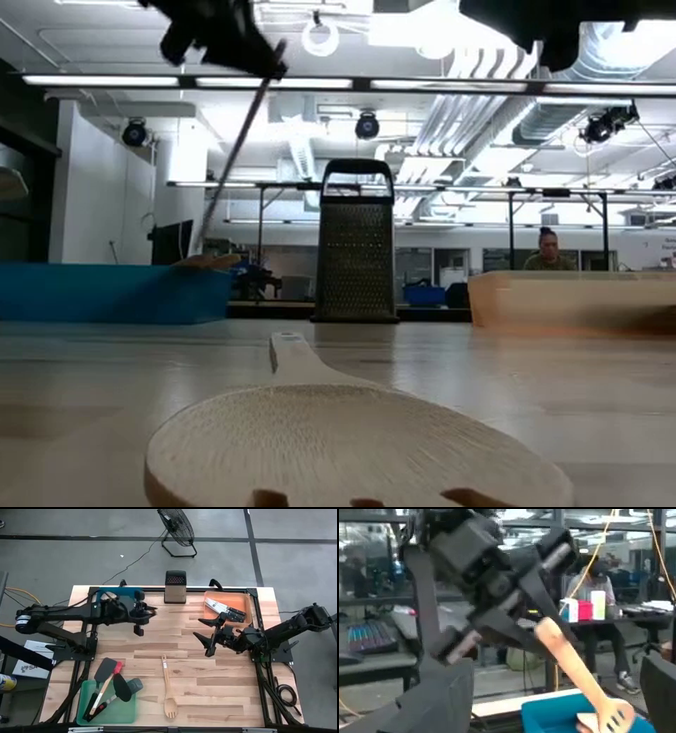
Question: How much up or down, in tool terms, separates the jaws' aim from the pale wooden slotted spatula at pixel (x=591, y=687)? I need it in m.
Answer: 0.101 down

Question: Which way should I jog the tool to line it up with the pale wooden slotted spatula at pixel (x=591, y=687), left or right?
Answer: right

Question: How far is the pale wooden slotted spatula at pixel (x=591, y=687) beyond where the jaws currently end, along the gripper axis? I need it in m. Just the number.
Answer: 0.140

